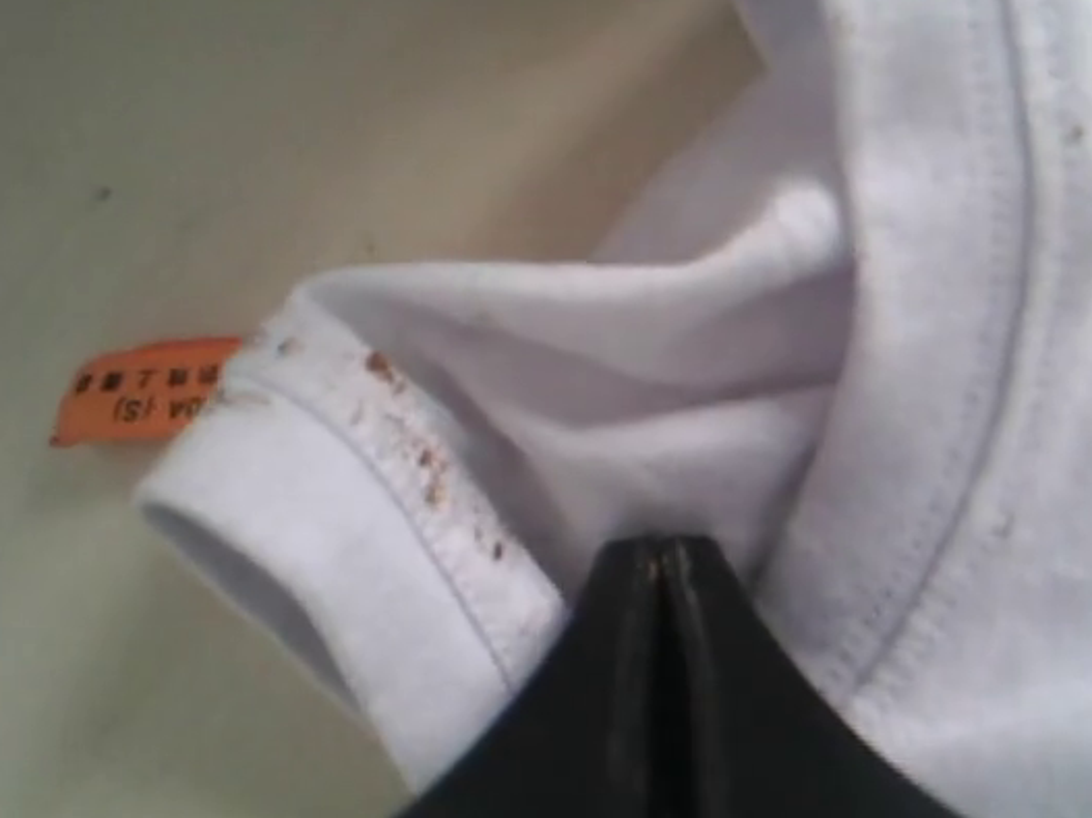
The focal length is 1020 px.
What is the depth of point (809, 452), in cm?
12.9
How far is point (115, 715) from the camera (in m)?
0.14
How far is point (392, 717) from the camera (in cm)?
12.0
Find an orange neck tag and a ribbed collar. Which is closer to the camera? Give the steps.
Orange neck tag: pixel (148, 384), depth ≈ 14.7 cm
Ribbed collar: pixel (342, 518), depth ≈ 12.4 cm
Depths: 12.4 < 14.7
Closer: ribbed collar
